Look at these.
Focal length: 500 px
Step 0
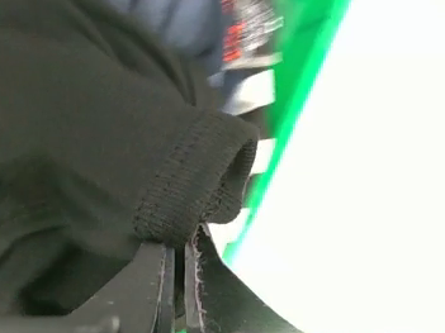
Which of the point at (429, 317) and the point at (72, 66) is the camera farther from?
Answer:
The point at (429, 317)
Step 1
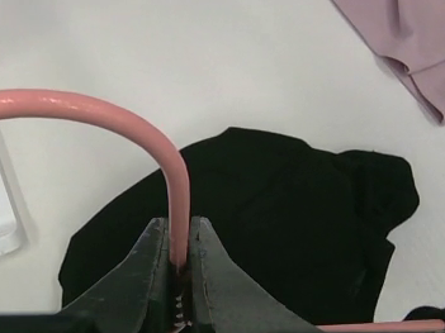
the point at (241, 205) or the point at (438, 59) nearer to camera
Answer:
The point at (241, 205)
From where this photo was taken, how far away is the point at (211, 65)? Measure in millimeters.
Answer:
Around 483 mm
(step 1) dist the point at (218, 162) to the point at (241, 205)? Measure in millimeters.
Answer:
Around 42 mm
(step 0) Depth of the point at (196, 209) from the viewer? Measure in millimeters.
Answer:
Around 127 mm
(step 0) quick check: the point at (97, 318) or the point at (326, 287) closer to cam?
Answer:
The point at (97, 318)
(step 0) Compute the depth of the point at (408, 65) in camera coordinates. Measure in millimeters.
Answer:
Around 373 mm
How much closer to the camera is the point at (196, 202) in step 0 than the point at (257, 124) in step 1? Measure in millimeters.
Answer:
333 mm
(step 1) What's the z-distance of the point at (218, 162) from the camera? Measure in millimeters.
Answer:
Around 407 mm
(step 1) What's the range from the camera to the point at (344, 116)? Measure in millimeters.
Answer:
Around 472 mm
